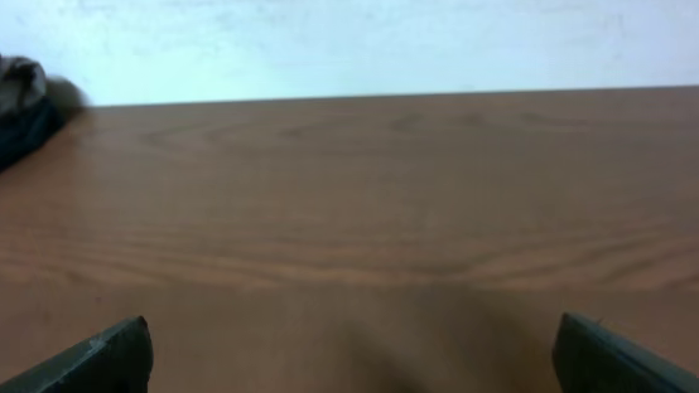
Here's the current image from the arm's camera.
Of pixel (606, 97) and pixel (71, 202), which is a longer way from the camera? pixel (606, 97)
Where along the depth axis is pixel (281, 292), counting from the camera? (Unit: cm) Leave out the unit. 32.8
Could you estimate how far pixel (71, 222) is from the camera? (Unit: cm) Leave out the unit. 41.9
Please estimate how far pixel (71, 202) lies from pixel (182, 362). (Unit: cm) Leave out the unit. 27.2
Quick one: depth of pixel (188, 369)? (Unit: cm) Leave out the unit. 28.1
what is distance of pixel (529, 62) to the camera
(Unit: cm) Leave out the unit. 54.4
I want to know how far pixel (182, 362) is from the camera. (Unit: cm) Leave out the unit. 28.6
